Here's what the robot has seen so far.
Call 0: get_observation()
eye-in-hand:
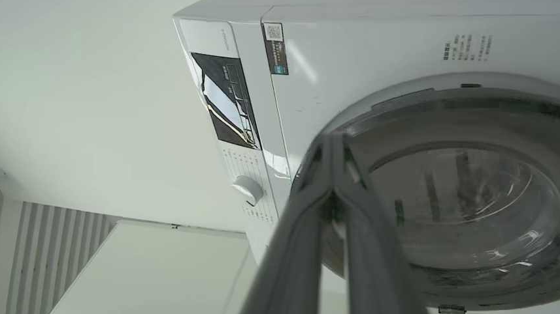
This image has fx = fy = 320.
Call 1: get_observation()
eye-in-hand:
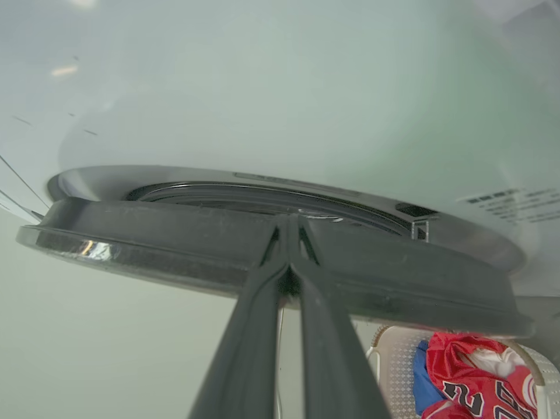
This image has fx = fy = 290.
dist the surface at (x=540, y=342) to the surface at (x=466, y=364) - 0.4 feet.
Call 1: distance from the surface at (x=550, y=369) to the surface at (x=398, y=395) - 1.0 feet.
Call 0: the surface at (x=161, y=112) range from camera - 4.5 feet.
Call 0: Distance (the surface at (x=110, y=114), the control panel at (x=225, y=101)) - 3.9 feet.
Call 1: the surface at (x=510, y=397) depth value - 1.4 feet.
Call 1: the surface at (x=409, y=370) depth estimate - 2.0 feet.
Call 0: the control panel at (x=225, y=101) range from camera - 1.5 feet.
